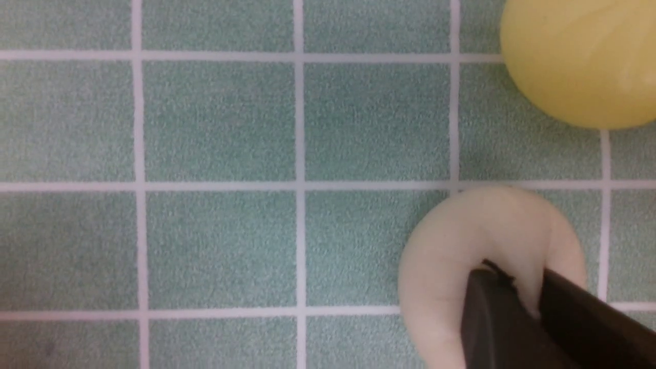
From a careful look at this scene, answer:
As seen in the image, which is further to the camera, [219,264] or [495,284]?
[219,264]

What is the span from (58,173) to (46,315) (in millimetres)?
41

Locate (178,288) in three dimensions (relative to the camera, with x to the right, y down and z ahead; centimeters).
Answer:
(-4.5, 2.9, 13.7)

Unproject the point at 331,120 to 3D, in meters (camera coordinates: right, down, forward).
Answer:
(0.000, -0.021, 0.138)

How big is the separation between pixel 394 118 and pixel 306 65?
0.101 feet

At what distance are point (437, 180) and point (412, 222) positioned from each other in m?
0.015

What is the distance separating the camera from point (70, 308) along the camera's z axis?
136 mm

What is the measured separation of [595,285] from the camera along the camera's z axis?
0.144 metres

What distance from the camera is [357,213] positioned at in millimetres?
139

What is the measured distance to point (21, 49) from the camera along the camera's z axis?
133 mm

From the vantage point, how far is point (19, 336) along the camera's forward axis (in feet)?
0.444

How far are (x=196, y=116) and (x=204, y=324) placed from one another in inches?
2.42

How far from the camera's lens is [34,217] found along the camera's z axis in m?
0.135

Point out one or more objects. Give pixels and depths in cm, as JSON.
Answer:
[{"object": "yellow bun", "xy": [584, 61], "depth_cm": 11.8}]

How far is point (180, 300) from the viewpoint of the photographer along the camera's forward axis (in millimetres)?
137

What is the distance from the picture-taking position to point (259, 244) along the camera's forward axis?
0.138 m
